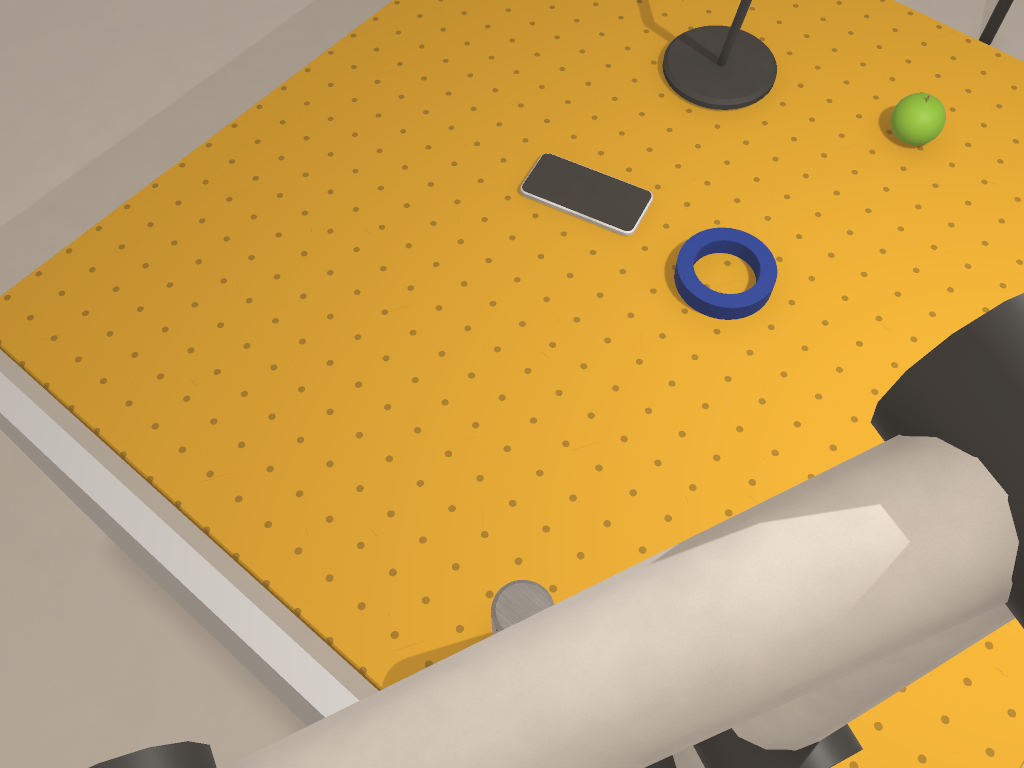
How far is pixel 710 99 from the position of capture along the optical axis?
1.249m

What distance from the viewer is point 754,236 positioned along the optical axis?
112.8 cm

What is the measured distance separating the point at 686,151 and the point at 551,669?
939mm

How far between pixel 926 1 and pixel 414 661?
207.9 cm

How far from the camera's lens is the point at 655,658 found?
0.396 m

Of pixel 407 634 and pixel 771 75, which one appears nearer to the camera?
pixel 407 634

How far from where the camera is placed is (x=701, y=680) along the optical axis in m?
0.393

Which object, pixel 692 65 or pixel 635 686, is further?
pixel 692 65

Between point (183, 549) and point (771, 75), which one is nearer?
point (183, 549)

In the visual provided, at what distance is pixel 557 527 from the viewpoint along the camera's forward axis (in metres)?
0.976

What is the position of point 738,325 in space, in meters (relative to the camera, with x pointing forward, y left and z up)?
(1.095, -0.255, 0.066)

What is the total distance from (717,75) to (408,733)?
3.477ft

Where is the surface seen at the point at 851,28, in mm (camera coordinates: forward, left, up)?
(1338, -467, 489)

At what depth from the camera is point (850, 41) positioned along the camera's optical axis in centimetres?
132.5

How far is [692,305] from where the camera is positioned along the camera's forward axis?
1104mm

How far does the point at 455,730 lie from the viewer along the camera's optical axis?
414mm

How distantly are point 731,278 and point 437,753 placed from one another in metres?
0.819

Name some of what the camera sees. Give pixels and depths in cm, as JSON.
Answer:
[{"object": "phone", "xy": [587, 194], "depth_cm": 118.2}]
